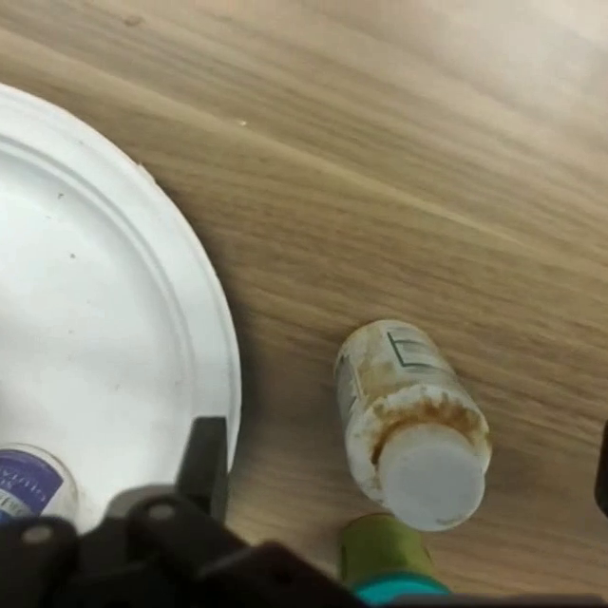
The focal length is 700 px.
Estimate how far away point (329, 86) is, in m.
0.241
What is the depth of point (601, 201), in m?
0.250
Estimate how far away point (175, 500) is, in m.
0.117
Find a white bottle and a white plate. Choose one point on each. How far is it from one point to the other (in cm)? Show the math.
White bottle: pixel (418, 447), depth ≈ 18.0 cm
White plate: pixel (76, 288), depth ≈ 26.4 cm
Gap in the image plane ≈ 12.3 cm
Depth gap = 26.4 - 18.0 = 8.4 cm
Straight-line distance = √(gap in the image plane² + depth gap²) = √(12.3² + 8.4²) = 14.9 cm
